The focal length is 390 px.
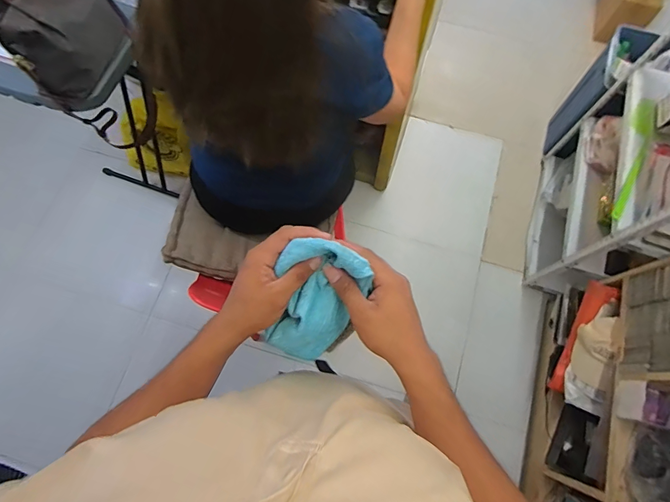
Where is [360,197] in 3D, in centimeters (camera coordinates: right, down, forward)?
(11.0, -23.3, 168.4)

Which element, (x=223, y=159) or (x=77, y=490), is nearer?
(x=77, y=490)

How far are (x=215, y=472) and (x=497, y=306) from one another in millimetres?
1468

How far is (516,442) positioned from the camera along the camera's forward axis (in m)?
1.382

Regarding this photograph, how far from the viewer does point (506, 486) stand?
1.289ft

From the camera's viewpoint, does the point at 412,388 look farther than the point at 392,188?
No

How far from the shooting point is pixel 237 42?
0.551 meters

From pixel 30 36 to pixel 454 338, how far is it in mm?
1491

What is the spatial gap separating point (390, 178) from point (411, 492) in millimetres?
1502

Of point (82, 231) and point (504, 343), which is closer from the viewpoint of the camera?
point (504, 343)

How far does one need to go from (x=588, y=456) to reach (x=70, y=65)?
1645 millimetres

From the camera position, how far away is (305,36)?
54.8 cm

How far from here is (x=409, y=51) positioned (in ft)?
2.713

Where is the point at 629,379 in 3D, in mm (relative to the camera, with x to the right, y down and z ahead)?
(741, 324, 981)

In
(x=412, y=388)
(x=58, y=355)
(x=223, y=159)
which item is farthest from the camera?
(x=58, y=355)

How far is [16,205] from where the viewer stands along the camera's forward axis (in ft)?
5.119

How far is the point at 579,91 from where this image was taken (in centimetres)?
145.1

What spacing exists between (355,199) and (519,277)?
0.732m

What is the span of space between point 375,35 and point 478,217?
106.8 centimetres

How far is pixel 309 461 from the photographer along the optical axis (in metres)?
0.243

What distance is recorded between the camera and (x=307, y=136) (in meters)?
0.668

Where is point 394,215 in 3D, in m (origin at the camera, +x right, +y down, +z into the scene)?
(0.252, -0.151, 1.651)

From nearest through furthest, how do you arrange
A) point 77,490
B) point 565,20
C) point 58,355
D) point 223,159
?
point 77,490, point 223,159, point 58,355, point 565,20
